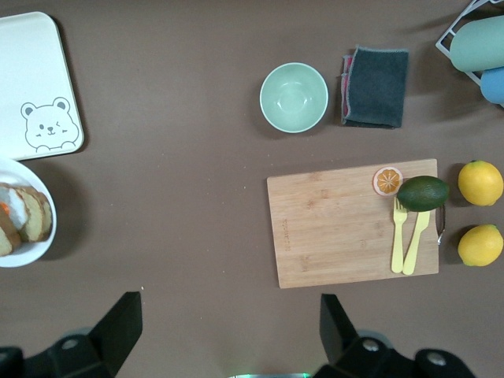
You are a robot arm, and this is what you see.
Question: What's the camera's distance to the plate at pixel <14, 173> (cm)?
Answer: 59.6

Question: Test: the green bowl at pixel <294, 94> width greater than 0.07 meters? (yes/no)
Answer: yes

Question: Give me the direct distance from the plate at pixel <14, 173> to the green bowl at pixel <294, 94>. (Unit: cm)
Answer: 56.9

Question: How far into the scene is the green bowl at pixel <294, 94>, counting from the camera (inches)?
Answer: 22.4

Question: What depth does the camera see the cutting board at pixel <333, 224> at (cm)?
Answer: 61.1

